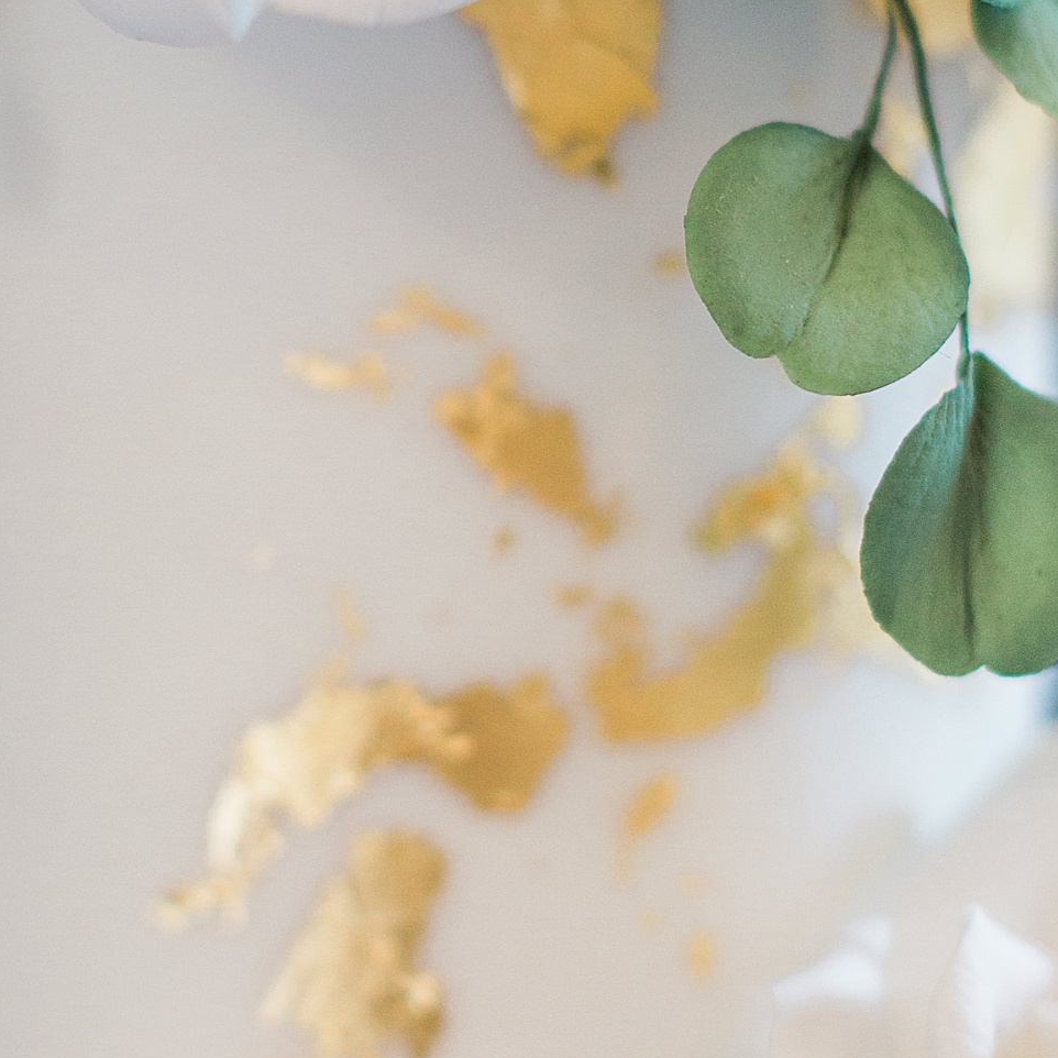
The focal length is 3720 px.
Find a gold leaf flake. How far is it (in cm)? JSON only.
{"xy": [350, 757], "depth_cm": 34.3}
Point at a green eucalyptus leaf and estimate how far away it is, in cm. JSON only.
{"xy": [995, 529], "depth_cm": 32.6}
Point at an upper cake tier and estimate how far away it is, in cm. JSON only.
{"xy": [323, 744], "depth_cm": 34.4}
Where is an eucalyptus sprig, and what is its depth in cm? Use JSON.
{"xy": [883, 242], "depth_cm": 32.2}
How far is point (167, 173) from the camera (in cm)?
34.9
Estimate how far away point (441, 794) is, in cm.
34.3
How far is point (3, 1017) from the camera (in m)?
0.36
